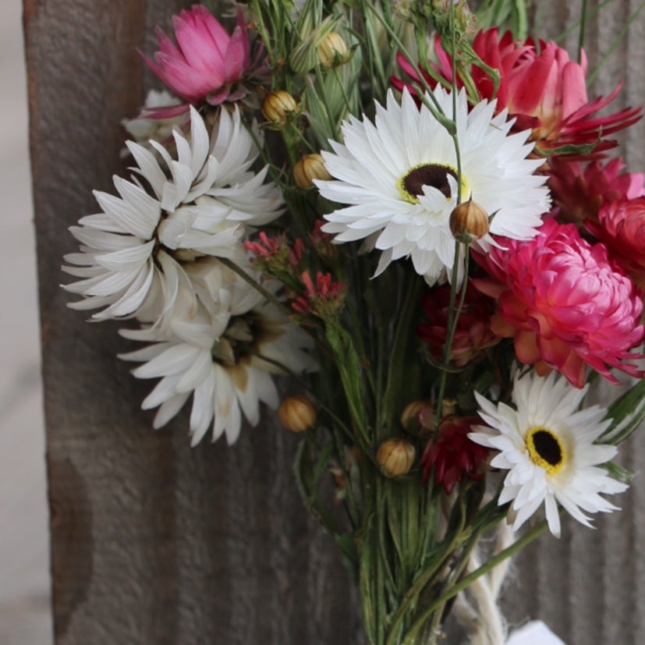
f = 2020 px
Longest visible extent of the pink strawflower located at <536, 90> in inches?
2 inches

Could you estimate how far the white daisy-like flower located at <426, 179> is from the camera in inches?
15 inches

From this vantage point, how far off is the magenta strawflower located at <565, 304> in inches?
14 inches

